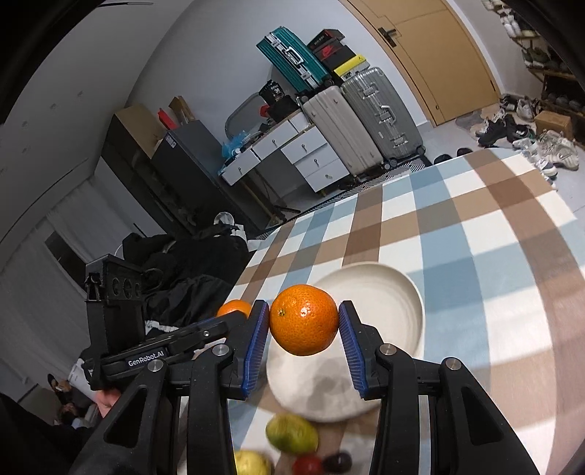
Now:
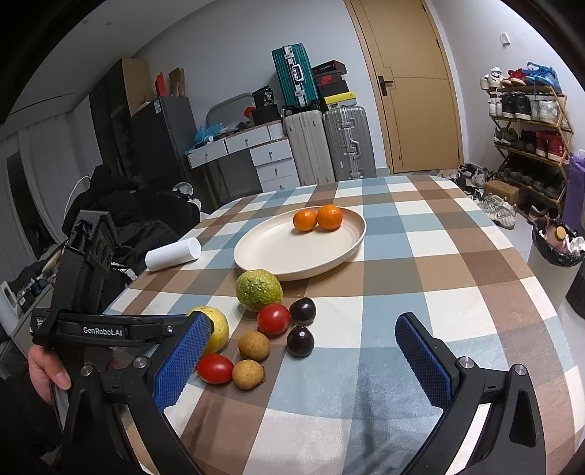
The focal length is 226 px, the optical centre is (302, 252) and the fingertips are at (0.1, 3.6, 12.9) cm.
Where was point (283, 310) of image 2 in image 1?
[317, 463]
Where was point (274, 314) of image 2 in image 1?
[308, 468]
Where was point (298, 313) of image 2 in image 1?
[333, 465]
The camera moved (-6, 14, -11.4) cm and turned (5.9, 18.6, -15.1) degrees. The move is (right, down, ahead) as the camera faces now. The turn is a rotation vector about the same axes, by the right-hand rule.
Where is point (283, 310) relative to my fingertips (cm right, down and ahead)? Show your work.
Match in image 1: (317, 463)
Lens distortion: too large to triangulate
Depth ≈ 21.7 cm
Right of the camera ≈ -1.9 cm
Down from the camera ≈ 5.7 cm
From the fingertips = (right, down, depth) - fingertips = (-1.9, 5.7, 21.7) - (0.1, 3.6, 12.9) = (-2.0, 2.1, 8.8) cm
Between the fingers? no
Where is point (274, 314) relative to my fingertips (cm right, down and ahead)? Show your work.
Match in image 1: (308, 468)
Lens distortion: too large to triangulate
Depth ≈ 21.1 cm
Right of the camera ≈ -2.8 cm
Down from the camera ≈ 6.0 cm
From the fingertips = (right, down, depth) - fingertips = (-2.8, 6.0, 21.1) - (0.1, 3.6, 12.9) = (-2.9, 2.4, 8.2) cm
Between the fingers? no
